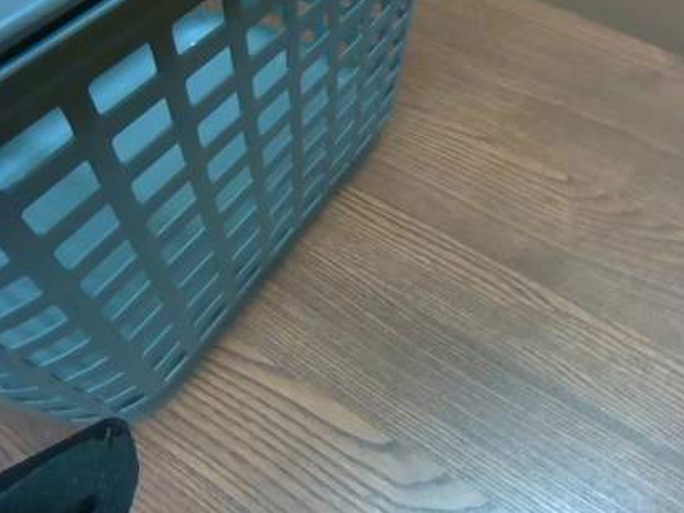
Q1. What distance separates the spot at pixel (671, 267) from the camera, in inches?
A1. The depth is 16.0 in.

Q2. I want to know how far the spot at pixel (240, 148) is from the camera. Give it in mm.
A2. The camera is 294 mm from the spot at pixel (240, 148).

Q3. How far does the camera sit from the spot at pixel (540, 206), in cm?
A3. Somewhere near 44.8 cm.

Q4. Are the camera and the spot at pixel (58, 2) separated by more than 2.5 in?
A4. Yes.

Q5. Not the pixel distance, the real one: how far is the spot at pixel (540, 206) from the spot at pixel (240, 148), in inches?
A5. Somewhere around 10.7 in.

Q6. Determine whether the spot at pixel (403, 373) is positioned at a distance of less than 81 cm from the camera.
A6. Yes.

